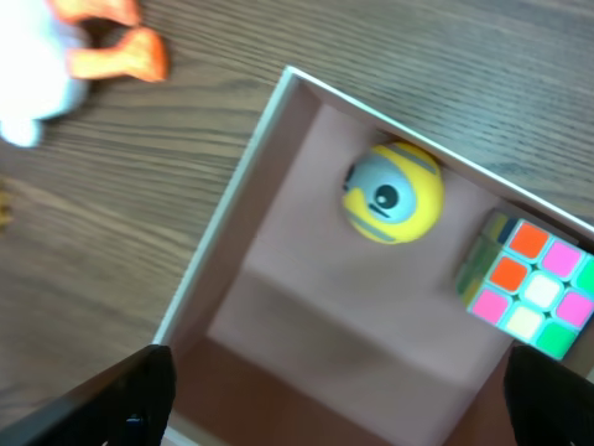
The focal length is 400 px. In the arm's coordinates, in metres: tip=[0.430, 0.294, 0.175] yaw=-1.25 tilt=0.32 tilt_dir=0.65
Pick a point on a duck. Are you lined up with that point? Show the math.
Duck: pixel (21, 62)
Where the gripper would land: (362, 240)
Error right in the picture ≈ -0.191 m
Error up in the picture ≈ 0.106 m
Picture right, in the arm's axes = (cos(yaw), sin(yaw)) = (cos(-1.25), sin(-1.25)) = (0.315, -0.949)
Picture up, in the arm's axes = (-sin(yaw), cos(yaw)) = (0.949, 0.315)
Move = error right × picture right + error up × picture up = -0.191 × (0.315, -0.949) + 0.106 × (0.949, 0.315) = (0.040, 0.215) m
Target = tip + move = (0.430, 0.294) + (0.040, 0.215) = (0.470, 0.509) m
Distance to move = √(0.040² + 0.215²) = 0.219 m
Lined up (within 0.02 m)? 0.219 ≥ 0.02, so no
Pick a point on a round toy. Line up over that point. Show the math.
Round toy: pixel (392, 200)
Where the gripper would land: (362, 240)
Error right in the picture ≈ 0.018 m
Error up in the picture ≈ 0.031 m
Picture right, in the arm's axes = (cos(yaw), sin(yaw)) = (cos(-1.25), sin(-1.25)) = (0.315, -0.949)
Picture up, in the arm's axes = (-sin(yaw), cos(yaw)) = (0.949, 0.315)
Move = error right × picture right + error up × picture up = 0.018 × (0.315, -0.949) + 0.031 × (0.949, 0.315) = (0.035, -0.007) m
Target = tip + move = (0.430, 0.294) + (0.035, -0.007) = (0.465, 0.287) m
Distance to move = √(0.035² + (-0.007)²) = 0.036 m
Lined up already (within 0.02 m)? 0.036 ≥ 0.02, so no
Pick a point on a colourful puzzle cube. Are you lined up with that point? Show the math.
Colourful puzzle cube: pixel (536, 284)
Where the gripper would land: (362, 240)
Error right in the picture ≈ 0.092 m
Error up in the picture ≈ -0.011 m
Picture right, in the arm's axes = (cos(yaw), sin(yaw)) = (cos(-1.25), sin(-1.25)) = (0.315, -0.949)
Picture up, in the arm's axes = (-sin(yaw), cos(yaw)) = (0.949, 0.315)
Move = error right × picture right + error up × picture up = 0.092 × (0.315, -0.949) + (-0.011) × (0.949, 0.315) = (0.019, -0.091) m
Target = tip + move = (0.430, 0.294) + (0.019, -0.091) = (0.449, 0.203) m
Distance to move = √(0.019² + (-0.091)²) = 0.093 m
Lined up (within 0.02 m)? 0.093 ≥ 0.02, so no
